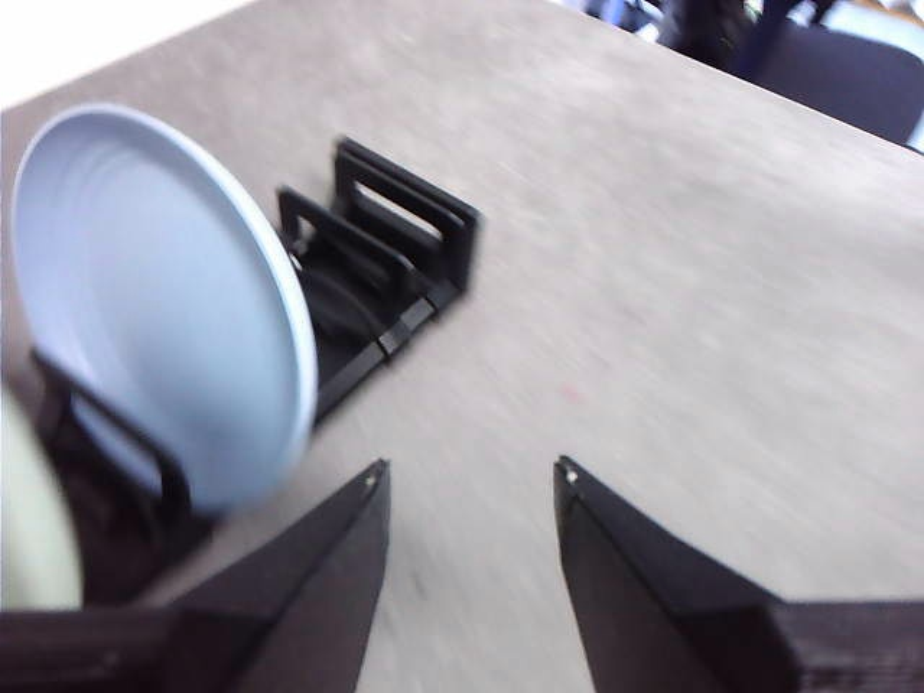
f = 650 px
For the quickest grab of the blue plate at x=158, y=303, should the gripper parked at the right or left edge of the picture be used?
left
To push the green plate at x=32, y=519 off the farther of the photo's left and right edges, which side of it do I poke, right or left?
left
